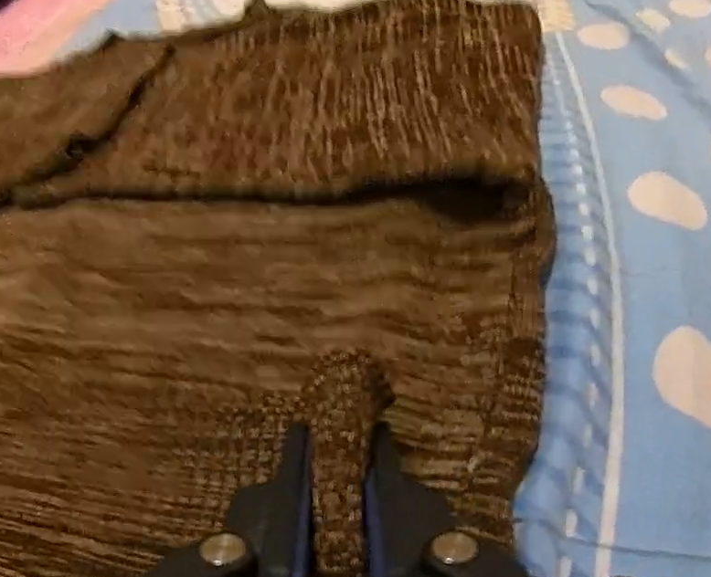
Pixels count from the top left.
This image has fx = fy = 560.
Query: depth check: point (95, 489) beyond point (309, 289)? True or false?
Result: False
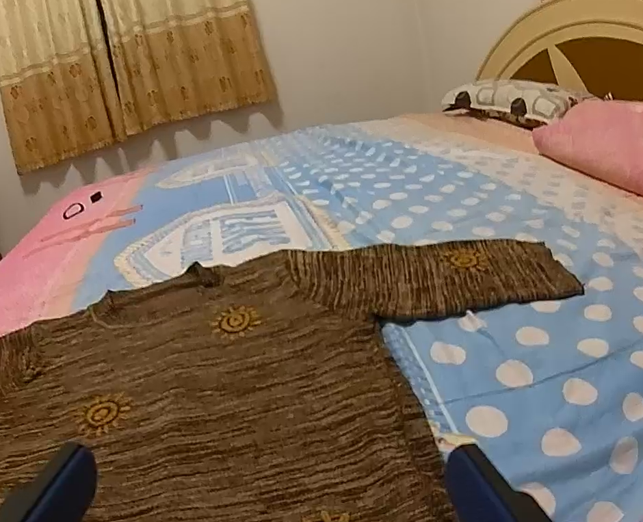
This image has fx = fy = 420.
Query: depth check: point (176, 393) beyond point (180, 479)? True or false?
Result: True
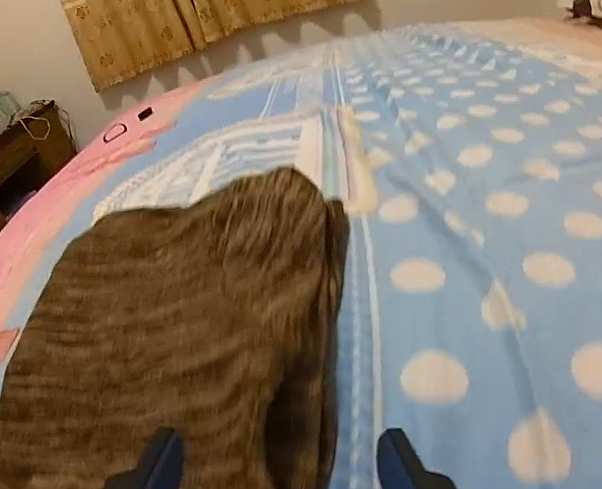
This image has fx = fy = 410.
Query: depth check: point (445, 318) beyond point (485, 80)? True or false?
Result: False
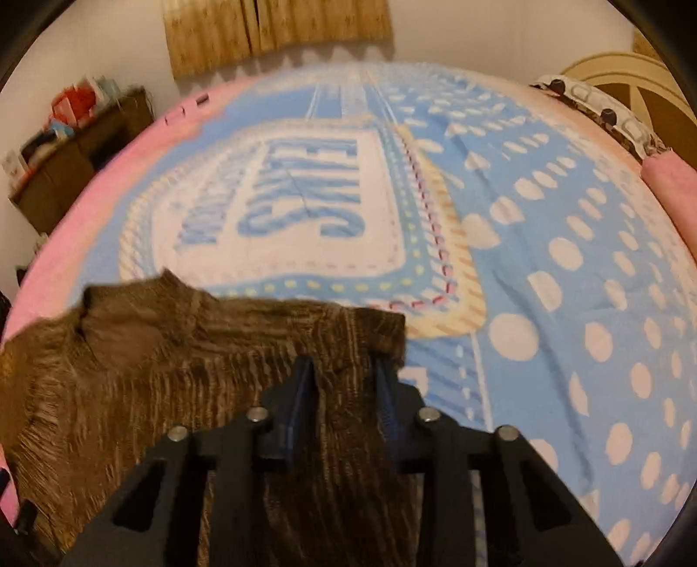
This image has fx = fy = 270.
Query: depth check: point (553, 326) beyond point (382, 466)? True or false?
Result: True
